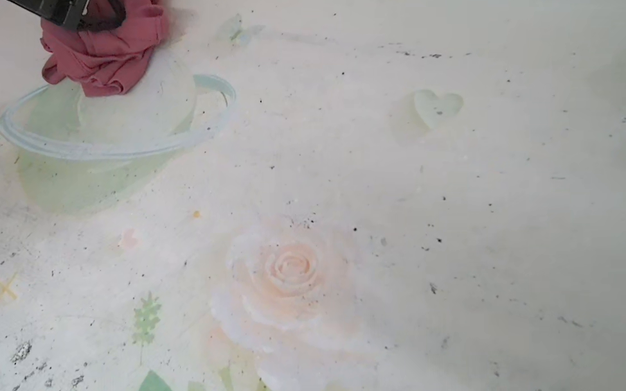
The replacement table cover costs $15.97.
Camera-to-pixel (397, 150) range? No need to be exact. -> 34cm
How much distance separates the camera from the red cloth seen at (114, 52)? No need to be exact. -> 38cm
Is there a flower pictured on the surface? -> Yes, there is.
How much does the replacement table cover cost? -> $15.97
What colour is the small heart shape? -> Pale green
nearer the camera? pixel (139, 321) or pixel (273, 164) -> pixel (139, 321)
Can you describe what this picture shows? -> A black gripper is at a crumpled dusky-red cloth above a worn, pale surface printed with a rose, a heart and some leaves.
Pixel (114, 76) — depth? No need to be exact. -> 39cm
